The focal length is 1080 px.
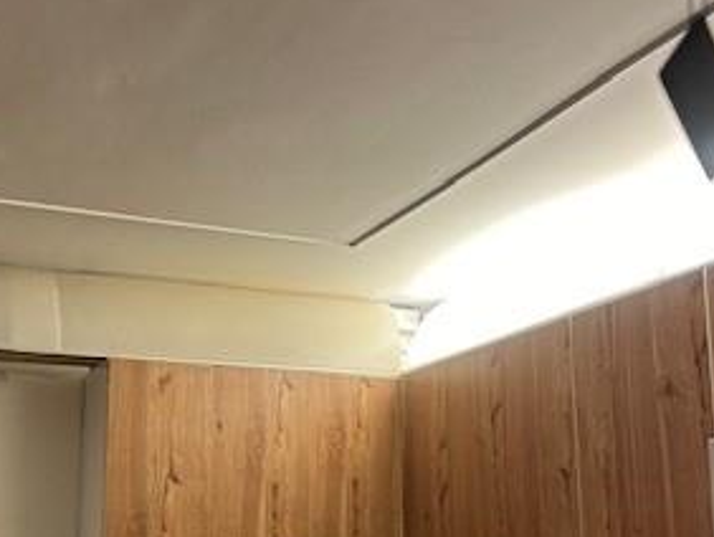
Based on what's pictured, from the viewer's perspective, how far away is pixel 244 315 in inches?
134

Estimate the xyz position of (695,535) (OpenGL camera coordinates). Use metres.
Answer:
(0.68, -0.54, -2.15)

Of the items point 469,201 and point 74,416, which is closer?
point 469,201

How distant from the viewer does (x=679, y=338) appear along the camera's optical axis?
2.28 m

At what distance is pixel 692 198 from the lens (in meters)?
2.53

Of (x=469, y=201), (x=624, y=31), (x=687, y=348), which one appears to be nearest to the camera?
(x=624, y=31)

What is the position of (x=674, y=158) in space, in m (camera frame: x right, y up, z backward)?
(0.72, 0.24, -2.52)

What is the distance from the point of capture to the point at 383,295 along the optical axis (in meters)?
3.56

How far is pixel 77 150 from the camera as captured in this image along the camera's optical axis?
2.32 meters

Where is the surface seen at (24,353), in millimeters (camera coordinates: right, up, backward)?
(-955, -243, -3052)

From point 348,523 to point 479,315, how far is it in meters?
0.76

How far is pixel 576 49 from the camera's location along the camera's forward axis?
1953mm

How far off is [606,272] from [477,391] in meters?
0.49

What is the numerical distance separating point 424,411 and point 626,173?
1.03m

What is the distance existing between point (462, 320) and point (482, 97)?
144 centimetres

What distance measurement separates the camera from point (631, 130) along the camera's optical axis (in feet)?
7.69

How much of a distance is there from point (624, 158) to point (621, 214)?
285mm

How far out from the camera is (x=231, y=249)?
3.03 m

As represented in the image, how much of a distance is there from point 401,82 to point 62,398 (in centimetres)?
178

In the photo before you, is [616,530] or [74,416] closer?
[616,530]

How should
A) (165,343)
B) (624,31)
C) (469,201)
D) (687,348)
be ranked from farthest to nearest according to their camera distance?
(165,343) > (469,201) > (687,348) > (624,31)

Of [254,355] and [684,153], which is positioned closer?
[684,153]

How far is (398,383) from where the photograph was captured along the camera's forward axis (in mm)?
3441
